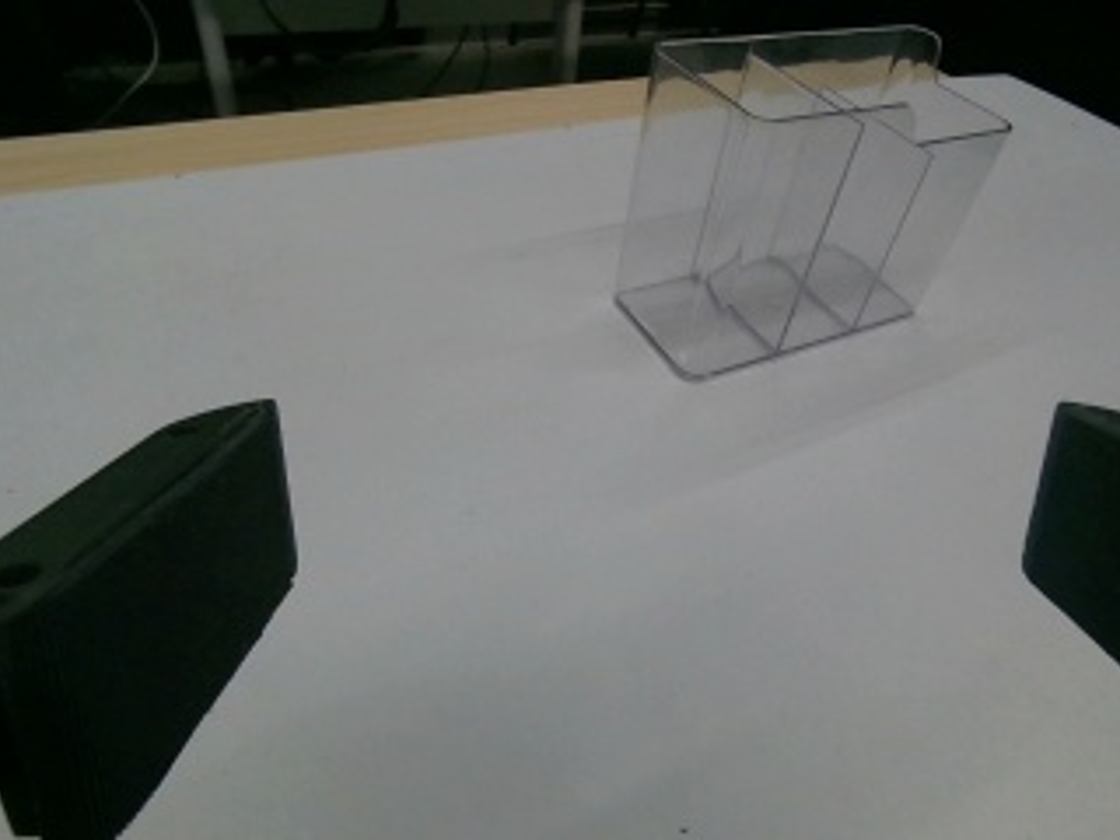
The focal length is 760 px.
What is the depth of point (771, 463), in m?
0.260
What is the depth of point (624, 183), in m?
0.386
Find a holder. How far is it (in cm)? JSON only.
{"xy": [796, 194], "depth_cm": 24.3}
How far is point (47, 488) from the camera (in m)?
0.217
